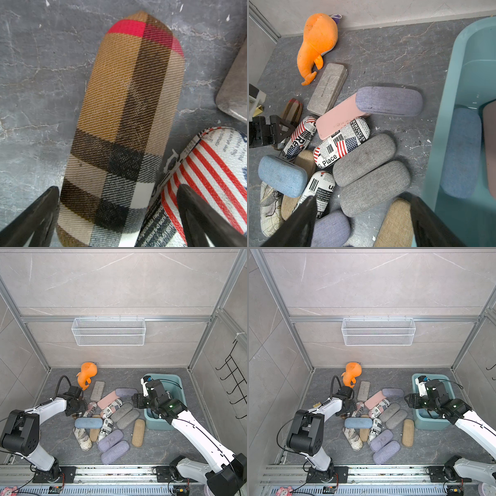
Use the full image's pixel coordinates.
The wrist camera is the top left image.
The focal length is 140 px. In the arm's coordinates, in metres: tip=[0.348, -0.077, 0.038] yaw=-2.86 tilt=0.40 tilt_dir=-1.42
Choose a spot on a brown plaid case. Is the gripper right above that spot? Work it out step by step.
Brown plaid case: at (125, 127)
Spot straight below the gripper: (118, 195)
Error right in the image ≈ 0.003 m
Error up in the image ≈ 0.046 m
Image right, in the arm's axes = (cos(yaw), sin(yaw)) = (cos(-2.86), sin(-2.86)) = (-0.961, -0.278)
Image up, in the arm's axes = (-sin(yaw), cos(yaw)) = (0.278, -0.961)
Move = error right × image right + error up × image up = 0.003 × (-0.961, -0.278) + 0.046 × (0.278, -0.961) = (0.010, -0.045) m
New position = tip + move = (0.348, -0.077) + (0.010, -0.045) = (0.358, -0.122) m
Distance to move = √(0.010² + (-0.045)²) = 0.046 m
Lined up (within 0.02 m)? 0.046 ≥ 0.02, so no
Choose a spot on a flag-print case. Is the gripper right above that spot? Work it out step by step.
Flag-print case: at (221, 170)
Spot straight below the gripper: (118, 195)
Error right in the image ≈ 0.069 m
Error up in the image ≈ 0.016 m
Image right, in the arm's axes = (cos(yaw), sin(yaw)) = (cos(-2.86), sin(-2.86)) = (-0.961, -0.278)
Image up, in the arm's axes = (-sin(yaw), cos(yaw)) = (0.278, -0.961)
Move = error right × image right + error up × image up = 0.069 × (-0.961, -0.278) + 0.016 × (0.278, -0.961) = (-0.062, -0.035) m
New position = tip + move = (0.348, -0.077) + (-0.062, -0.035) = (0.286, -0.112) m
Distance to move = √((-0.062)² + (-0.035)²) = 0.071 m
Lined up (within 0.02 m)? 0.071 ≥ 0.02, so no
